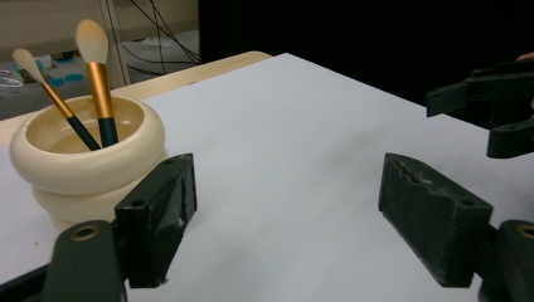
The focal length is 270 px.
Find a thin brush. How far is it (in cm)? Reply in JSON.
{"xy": [23, 57], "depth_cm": 19.3}
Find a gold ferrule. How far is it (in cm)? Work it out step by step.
Pixel: (97, 72)
Edge pixels: (95, 62), (106, 118)
Span in pixels = sqrt((106 - 95)^2 + (118 - 62)^2) = 57 px
Physical span: about 4.5 cm
Depth = focal length * physical span / span in pixels = 270 * 4.5 / 57 = 21.3 cm
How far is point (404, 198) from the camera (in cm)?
8.4
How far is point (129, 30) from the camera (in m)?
1.42
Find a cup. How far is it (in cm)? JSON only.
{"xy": [82, 179], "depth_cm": 18.0}
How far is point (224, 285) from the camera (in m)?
0.22
